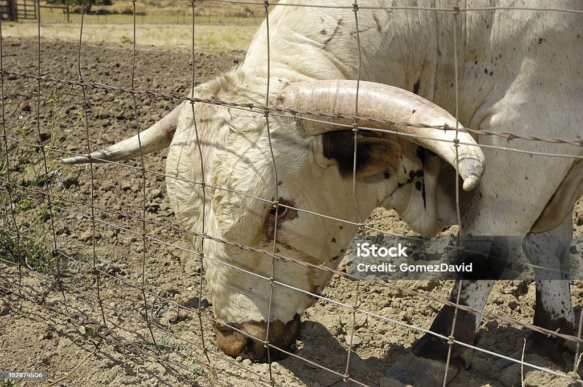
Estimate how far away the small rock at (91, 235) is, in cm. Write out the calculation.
Opposite edges: (78, 239), (101, 235)
Actual span ≈ 19.1 cm
Apparent span = √((101 − 78)² + (239 − 235)²) = 23 px
Focal length ≈ 610 px
Depth = focal length × actual span ÷ apparent span = 610 × 19.1 ÷ 23 = 506.6 cm
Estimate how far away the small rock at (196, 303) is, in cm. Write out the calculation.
Opposite edges: (186, 301), (210, 304)
Actual span ≈ 15.8 cm
Apparent span = √((210 − 186)² + (304 − 301)²) = 24 px
Depth = focal length × actual span ÷ apparent span = 610 × 15.8 ÷ 24 = 401.6 cm
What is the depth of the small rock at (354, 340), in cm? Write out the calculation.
Opposite edges: (345, 339), (361, 339)
Actual span ≈ 10.2 cm
Apparent span = 361 − 345 = 16 px
Depth = focal length × actual span ÷ apparent span = 610 × 10.2 ÷ 16 = 388.9 cm
